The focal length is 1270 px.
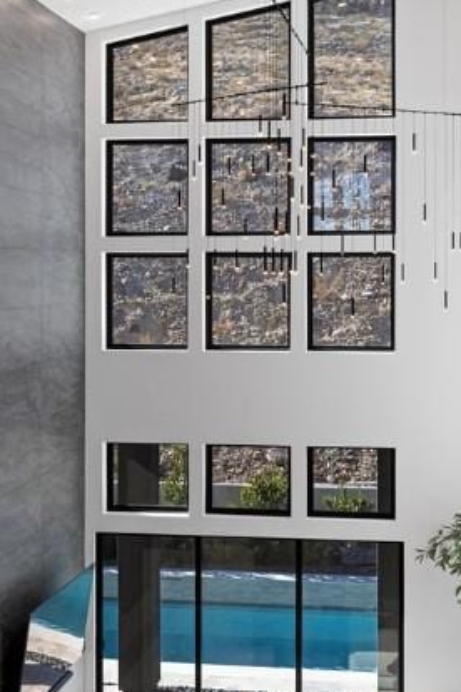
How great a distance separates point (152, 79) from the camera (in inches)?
516

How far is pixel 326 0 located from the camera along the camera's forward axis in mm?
12817

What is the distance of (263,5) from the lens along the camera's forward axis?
1289 cm

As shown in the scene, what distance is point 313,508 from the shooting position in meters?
12.9

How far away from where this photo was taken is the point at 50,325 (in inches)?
468

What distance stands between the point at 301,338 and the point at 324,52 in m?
2.82

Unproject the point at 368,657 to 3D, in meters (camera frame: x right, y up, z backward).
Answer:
(1.41, -3.18, -12.78)

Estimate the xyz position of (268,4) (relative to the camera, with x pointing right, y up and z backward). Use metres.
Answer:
(0.38, 3.36, -12.88)

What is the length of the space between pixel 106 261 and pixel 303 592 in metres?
3.94

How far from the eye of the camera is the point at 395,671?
12677 millimetres

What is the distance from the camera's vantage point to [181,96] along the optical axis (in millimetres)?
13098

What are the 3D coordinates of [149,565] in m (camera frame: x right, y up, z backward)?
(-0.85, -2.29, -13.23)

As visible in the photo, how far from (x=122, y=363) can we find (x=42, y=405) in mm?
1500

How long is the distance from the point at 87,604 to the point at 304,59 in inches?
226

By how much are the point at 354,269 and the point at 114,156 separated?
2732 mm

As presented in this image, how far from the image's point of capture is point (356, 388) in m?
12.6

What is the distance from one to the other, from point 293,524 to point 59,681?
9.55 ft

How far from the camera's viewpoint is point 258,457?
12921mm
